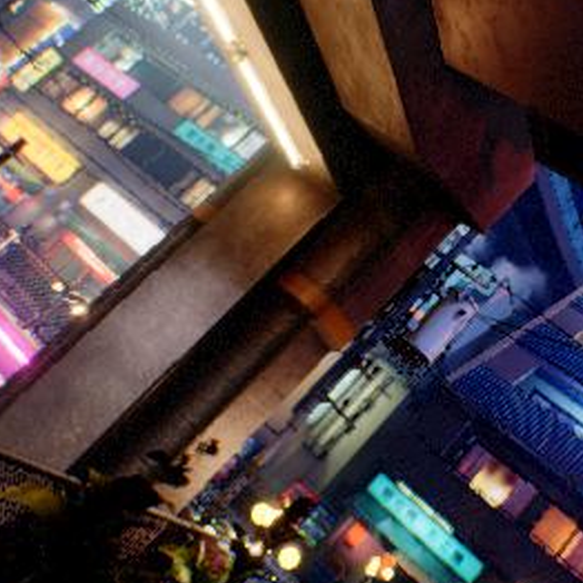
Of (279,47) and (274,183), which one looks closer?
(279,47)

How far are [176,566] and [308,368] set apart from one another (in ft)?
11.5

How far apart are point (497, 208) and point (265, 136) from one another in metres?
21.8

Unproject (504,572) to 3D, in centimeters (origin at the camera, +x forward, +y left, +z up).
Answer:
(1987, -622, -822)

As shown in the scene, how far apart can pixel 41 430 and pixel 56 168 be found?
1023 inches

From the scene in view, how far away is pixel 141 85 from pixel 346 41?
28.8 metres

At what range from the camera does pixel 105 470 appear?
1081 centimetres

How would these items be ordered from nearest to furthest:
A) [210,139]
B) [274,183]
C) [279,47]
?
1. [279,47]
2. [274,183]
3. [210,139]

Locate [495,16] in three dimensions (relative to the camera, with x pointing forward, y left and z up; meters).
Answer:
(7.21, -2.15, 2.89)

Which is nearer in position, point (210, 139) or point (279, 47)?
point (279, 47)

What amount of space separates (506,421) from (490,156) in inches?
466

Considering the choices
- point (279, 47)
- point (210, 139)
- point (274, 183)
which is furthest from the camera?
point (210, 139)

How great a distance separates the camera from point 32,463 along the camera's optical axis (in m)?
7.76

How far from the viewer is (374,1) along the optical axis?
7275 millimetres

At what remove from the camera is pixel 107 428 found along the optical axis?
420 inches

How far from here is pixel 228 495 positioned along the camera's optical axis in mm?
14117

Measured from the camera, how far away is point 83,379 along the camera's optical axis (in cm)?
1123

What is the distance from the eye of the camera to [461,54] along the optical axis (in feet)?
27.1

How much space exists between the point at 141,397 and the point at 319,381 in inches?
592

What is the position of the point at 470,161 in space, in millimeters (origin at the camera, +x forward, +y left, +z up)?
(10216, -2672, 1926)

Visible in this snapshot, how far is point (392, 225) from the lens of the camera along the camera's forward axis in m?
11.1

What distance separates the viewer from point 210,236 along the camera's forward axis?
1172cm
